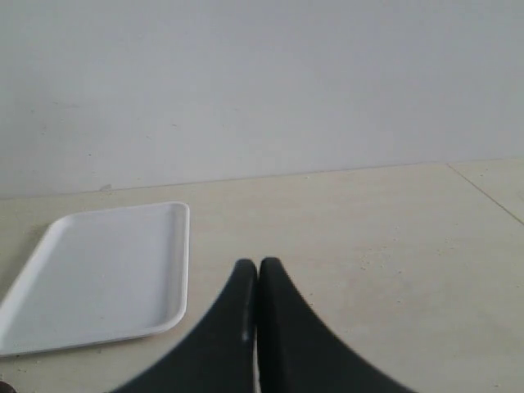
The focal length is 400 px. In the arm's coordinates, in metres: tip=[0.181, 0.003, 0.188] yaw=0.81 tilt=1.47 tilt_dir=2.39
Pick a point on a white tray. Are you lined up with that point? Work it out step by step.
White tray: at (102, 278)
Going straight down, the gripper lands: below the image
Gap right in the image ≈ -0.197 m
Gap up in the image ≈ 0.276 m
Image right, in the arm's axes = (cos(yaw), sin(yaw)) = (cos(0.81), sin(0.81)) = (0.689, 0.724)
Image up, in the arm's axes = (-sin(yaw), cos(yaw)) = (-0.724, 0.689)
Move = gap right × image right + gap up × image up = -0.197 × (0.689, 0.724) + 0.276 × (-0.724, 0.689) = (-0.336, 0.048) m
New position = tip + move = (0.181, 0.003) + (-0.336, 0.048) = (-0.155, 0.051) m
Distance to move = √((-0.336)² + 0.048²) = 0.339 m
Lined up (within 0.02 m)? 0.339 ≥ 0.02, so no
